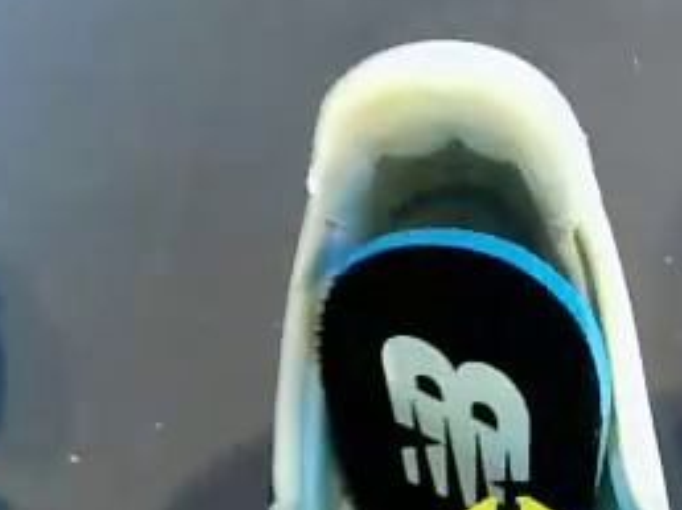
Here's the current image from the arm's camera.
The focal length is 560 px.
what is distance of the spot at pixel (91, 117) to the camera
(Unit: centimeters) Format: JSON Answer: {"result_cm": 24.3}
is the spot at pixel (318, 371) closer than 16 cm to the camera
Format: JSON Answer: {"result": true}
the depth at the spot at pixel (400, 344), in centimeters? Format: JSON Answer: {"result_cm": 10.2}
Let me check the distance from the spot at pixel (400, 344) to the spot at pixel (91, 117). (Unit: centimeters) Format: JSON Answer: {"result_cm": 21.1}
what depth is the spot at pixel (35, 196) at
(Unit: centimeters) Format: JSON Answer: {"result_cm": 24.1}
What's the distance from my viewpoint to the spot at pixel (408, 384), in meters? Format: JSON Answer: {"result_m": 0.106}
